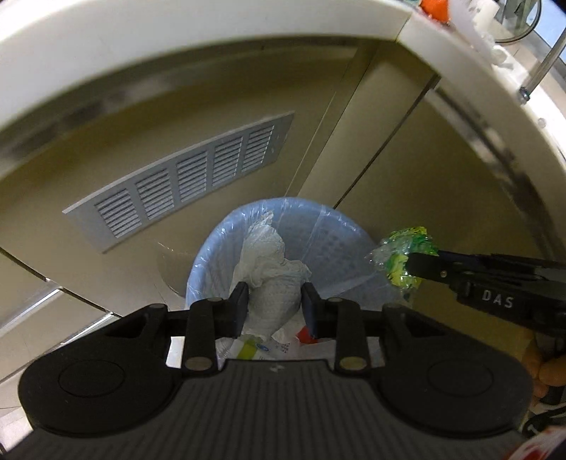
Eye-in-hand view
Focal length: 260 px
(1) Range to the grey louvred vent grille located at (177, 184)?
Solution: 22.5 centimeters
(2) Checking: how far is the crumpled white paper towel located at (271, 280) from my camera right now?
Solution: 14.2 centimeters
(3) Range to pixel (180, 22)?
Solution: 8.4 centimeters
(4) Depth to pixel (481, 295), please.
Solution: 10.8 centimeters
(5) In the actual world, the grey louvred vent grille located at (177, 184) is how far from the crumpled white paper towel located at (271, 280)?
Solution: 13.7 centimeters
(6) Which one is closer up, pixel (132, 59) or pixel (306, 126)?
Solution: pixel (132, 59)
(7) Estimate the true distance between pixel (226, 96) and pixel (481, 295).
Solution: 21.2 centimeters
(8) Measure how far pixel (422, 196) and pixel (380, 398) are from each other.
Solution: 30.3 centimeters
